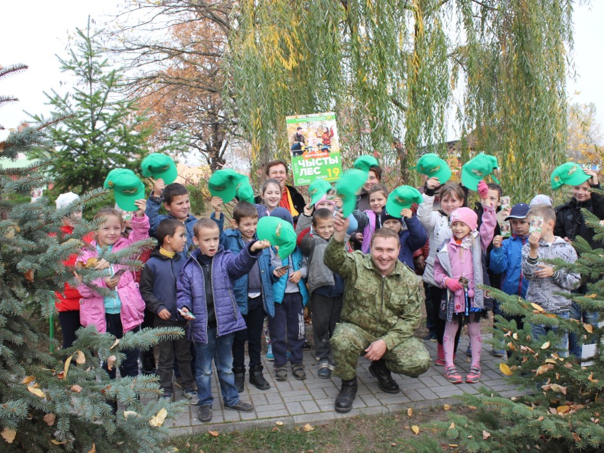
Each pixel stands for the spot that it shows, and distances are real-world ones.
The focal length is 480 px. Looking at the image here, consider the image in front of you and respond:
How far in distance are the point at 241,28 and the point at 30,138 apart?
4.88 metres

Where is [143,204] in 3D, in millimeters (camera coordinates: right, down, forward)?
(-1407, -194, 4320)

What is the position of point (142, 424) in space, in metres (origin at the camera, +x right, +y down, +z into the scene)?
(-0.80, 1.00, 2.45)

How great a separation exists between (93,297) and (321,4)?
15.3ft

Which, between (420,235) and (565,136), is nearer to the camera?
(420,235)

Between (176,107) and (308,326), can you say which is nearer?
(308,326)

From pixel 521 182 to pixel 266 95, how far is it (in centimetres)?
380

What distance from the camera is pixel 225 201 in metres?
4.81

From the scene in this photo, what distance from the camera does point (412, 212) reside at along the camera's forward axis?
4.93 metres

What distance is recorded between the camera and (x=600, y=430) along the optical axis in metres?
2.28

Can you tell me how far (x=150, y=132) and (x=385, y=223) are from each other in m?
3.70

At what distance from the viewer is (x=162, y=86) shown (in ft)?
60.2

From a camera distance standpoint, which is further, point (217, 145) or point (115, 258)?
point (217, 145)

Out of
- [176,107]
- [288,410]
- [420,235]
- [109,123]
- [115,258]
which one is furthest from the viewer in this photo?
[176,107]

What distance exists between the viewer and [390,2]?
655 cm

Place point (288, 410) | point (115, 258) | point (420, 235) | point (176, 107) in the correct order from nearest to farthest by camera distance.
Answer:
1. point (115, 258)
2. point (288, 410)
3. point (420, 235)
4. point (176, 107)

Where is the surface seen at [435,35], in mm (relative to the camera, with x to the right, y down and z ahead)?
(1894, -2699, 6798)

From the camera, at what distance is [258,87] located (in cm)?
624

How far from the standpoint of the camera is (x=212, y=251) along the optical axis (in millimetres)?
3991

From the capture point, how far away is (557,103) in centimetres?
707

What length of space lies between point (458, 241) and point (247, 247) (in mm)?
2171

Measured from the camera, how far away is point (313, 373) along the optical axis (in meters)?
4.91

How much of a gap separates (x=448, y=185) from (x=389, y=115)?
1851mm
